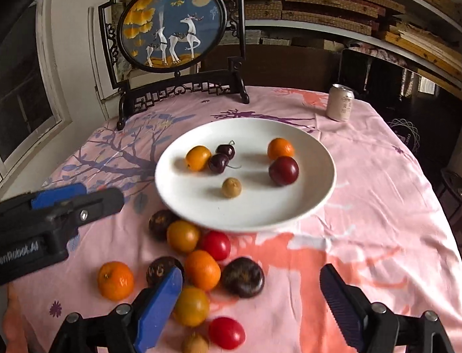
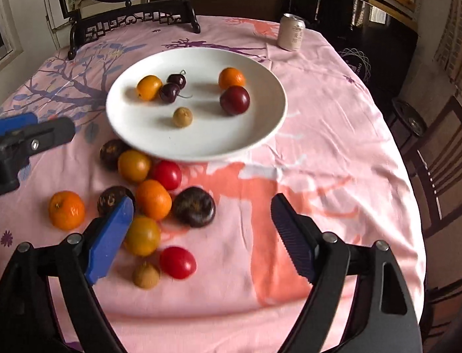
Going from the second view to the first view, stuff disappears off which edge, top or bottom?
bottom
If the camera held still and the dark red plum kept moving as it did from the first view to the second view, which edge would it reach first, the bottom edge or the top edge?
the top edge
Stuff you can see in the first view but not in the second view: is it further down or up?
up
